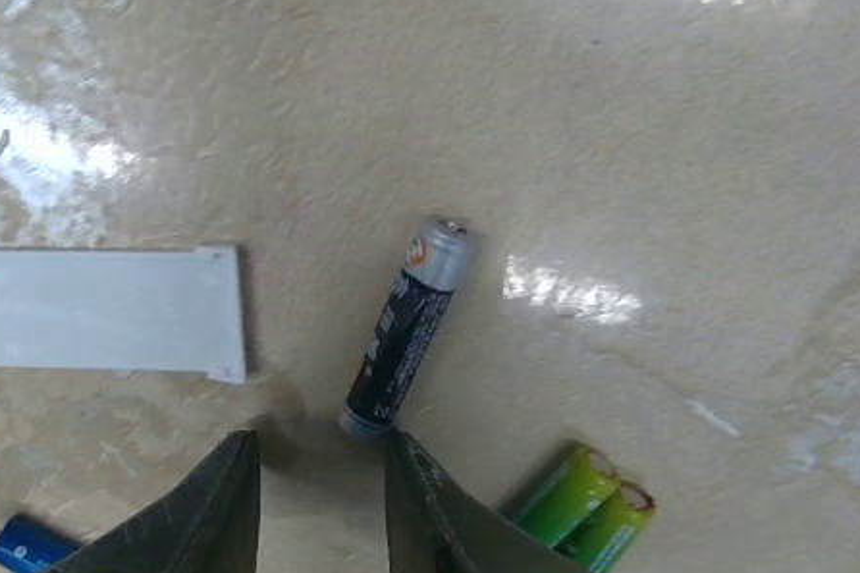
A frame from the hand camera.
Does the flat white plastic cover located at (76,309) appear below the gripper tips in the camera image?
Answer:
no
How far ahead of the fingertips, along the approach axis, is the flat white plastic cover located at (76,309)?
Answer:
1.6 cm
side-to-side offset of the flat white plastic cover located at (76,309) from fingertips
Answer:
left 4.6 cm
